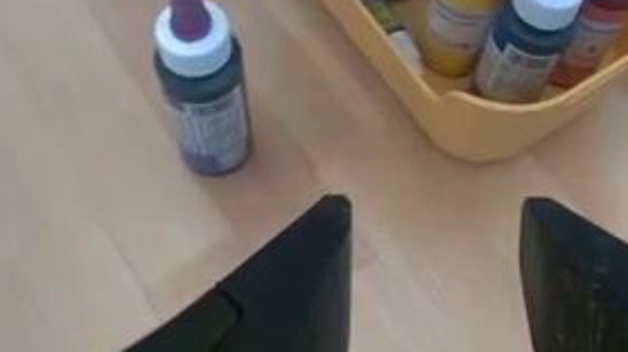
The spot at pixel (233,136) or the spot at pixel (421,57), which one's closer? The spot at pixel (233,136)
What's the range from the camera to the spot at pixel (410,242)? 34.1 cm
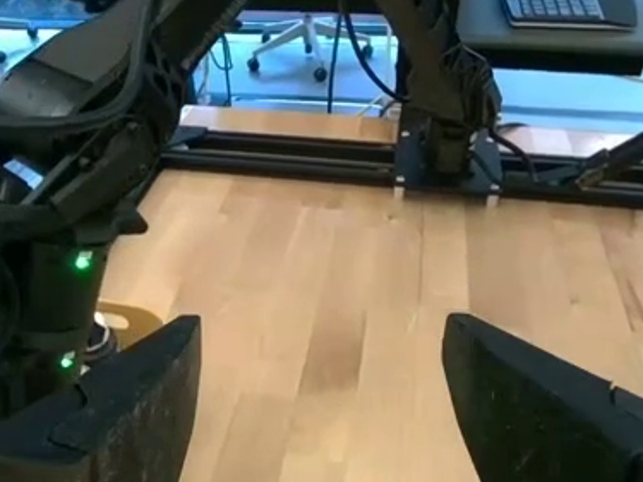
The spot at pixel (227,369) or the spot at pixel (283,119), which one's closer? The spot at pixel (227,369)
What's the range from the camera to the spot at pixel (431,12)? 47.5 cm
